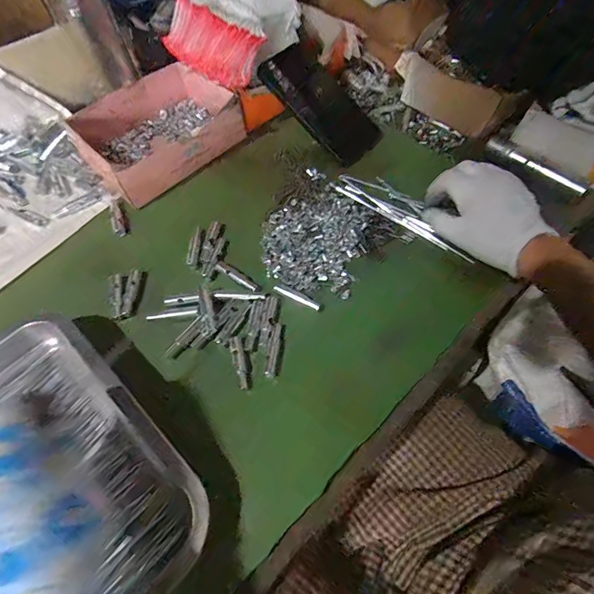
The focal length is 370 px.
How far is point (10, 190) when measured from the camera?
449mm

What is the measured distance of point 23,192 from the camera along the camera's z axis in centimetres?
44.8

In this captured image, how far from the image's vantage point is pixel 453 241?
38.1cm

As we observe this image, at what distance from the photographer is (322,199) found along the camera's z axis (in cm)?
42.9

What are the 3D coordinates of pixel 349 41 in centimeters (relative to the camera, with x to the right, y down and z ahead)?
(7.1, -34.2, 49.3)

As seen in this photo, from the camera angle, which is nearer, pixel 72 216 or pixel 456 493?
pixel 456 493

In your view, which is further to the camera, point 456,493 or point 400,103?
point 400,103

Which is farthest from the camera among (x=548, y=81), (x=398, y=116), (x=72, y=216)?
(x=398, y=116)

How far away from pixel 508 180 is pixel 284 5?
33.8 cm

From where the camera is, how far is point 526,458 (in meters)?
0.426

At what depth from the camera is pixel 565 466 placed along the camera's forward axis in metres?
0.419

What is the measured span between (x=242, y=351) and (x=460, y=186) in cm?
27.0

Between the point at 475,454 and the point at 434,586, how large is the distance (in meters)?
0.142

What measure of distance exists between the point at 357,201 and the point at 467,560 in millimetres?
372

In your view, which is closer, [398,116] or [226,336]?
[226,336]

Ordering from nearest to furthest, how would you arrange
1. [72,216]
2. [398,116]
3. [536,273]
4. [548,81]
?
[536,273] → [548,81] → [72,216] → [398,116]

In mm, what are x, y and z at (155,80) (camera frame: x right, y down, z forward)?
(-186, -284, 483)

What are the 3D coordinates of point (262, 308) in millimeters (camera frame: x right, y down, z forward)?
(-34, 11, 365)

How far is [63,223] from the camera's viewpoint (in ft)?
1.422

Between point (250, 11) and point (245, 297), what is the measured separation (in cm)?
31.8

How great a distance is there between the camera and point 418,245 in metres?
0.401

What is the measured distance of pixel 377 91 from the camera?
499mm

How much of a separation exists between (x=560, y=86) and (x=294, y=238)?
321 mm
